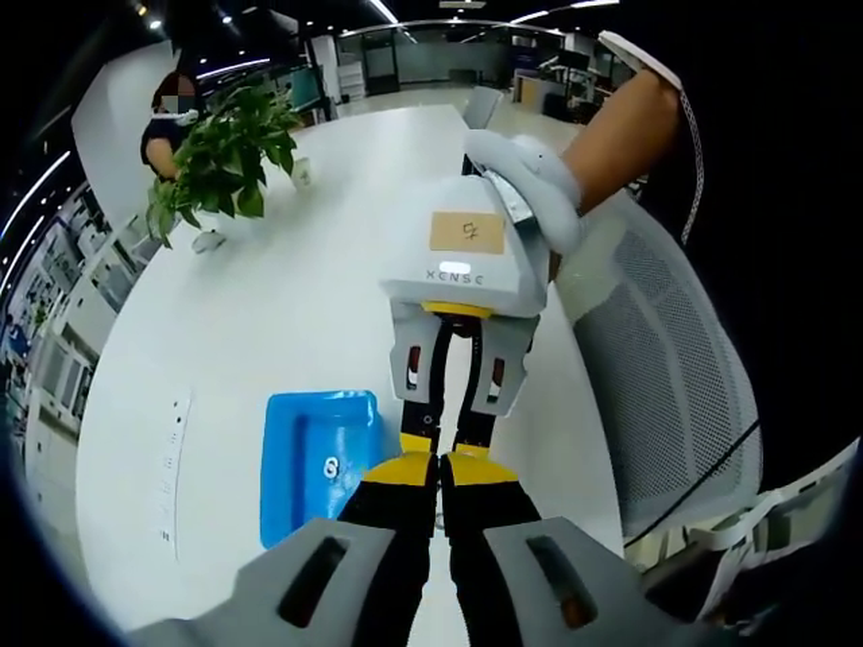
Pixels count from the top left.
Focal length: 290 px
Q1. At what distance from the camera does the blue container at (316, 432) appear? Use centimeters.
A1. about 28.7 cm

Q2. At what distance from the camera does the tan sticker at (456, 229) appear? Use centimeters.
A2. about 9.5 cm

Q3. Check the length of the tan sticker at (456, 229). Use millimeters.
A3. about 25 mm

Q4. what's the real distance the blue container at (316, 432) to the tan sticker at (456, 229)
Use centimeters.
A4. about 28.5 cm

